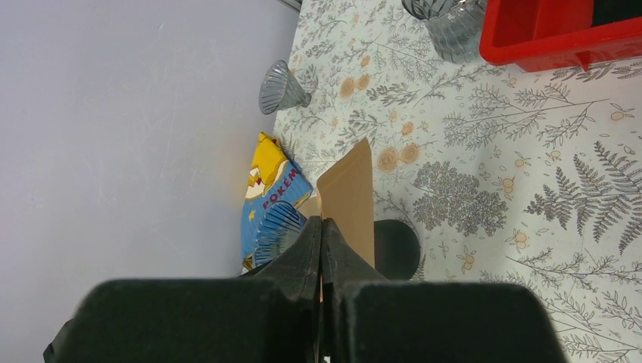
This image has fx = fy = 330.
The depth of point [145, 233] is 69.7 cm.
Point [289, 85] lies at roughly 62.1 cm from the camera.
Relative to the camera, point [35, 226] sits at a depth of 58.2 cm.
Seen from the camera, point [424, 274] lies at a depth of 41.6 cm.
The camera sees point [503, 150] at a depth of 36.6 cm.
The actual distance between point [145, 233] and point [35, 226] is close to 18.1 cm.
